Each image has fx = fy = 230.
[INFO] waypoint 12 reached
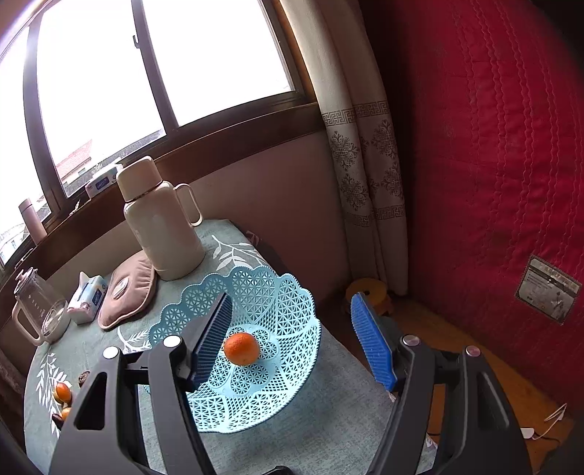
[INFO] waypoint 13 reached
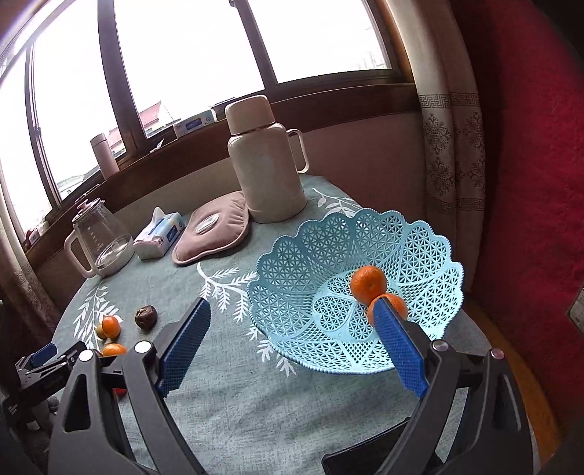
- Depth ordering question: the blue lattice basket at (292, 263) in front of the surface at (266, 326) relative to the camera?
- no
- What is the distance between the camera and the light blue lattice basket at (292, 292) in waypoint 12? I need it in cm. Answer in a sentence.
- The depth of the light blue lattice basket at (292, 292) in waypoint 12 is 25.6 centimeters.
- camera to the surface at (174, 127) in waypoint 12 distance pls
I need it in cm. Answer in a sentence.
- The camera sees the surface at (174, 127) in waypoint 12 at a depth of 61.9 centimeters.
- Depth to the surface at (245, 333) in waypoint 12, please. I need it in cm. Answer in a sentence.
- The surface at (245, 333) in waypoint 12 has a depth from the camera of 22.7 centimeters.
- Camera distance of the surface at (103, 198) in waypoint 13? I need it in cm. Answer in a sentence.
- Seen from the camera, the surface at (103, 198) in waypoint 13 lies at a depth of 55.9 centimeters.
